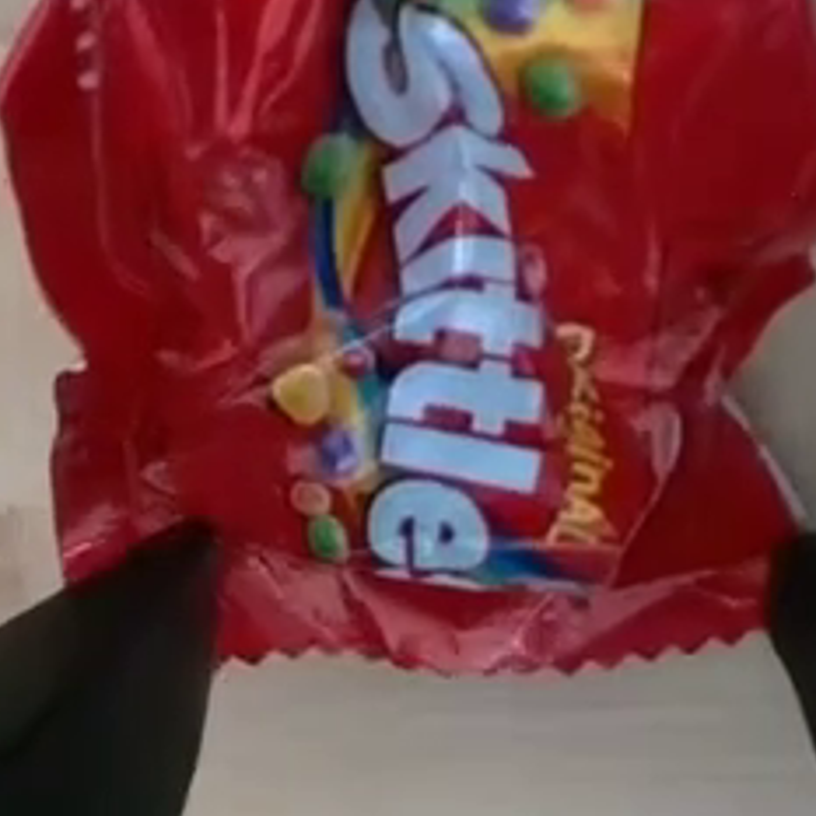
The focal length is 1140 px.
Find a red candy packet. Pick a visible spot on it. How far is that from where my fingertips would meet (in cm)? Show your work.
Where the fingertips would meet: pixel (510, 560), depth ≈ 10.9 cm
Red candy packet: pixel (443, 131), depth ≈ 7.2 cm
Forward = object depth - fingertip depth = 7.2 - 10.9 = -3.7 cm
Right of the fingertips ≈ -0.8 cm
Down from the fingertips ≈ -3.3 cm
Total distance = √(forward² + right² + down²) = √((-3.7)² + (-0.8)² + (-3.3)²) = 5.0 cm
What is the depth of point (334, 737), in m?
0.100
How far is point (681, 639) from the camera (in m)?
0.089
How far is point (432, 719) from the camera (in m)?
0.098
